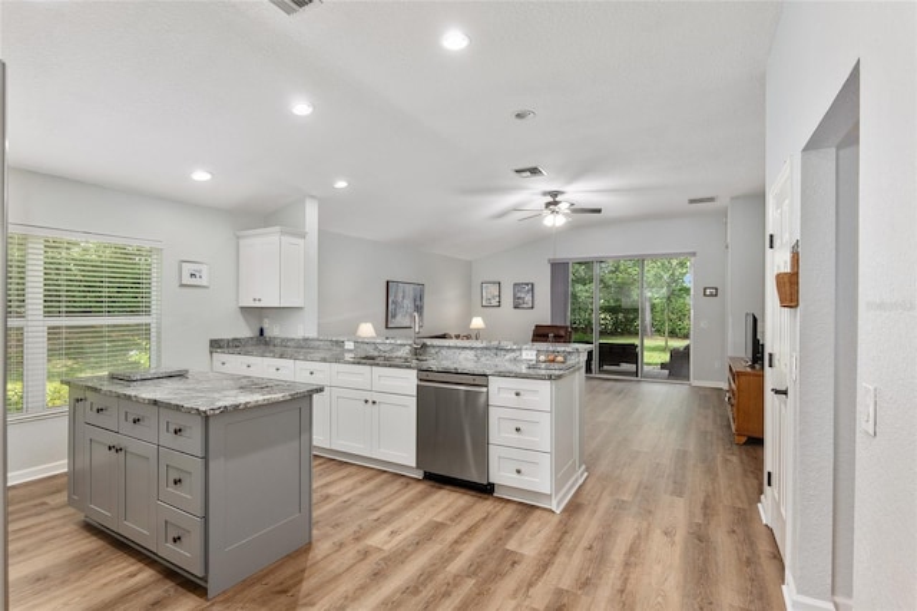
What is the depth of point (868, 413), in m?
1.170
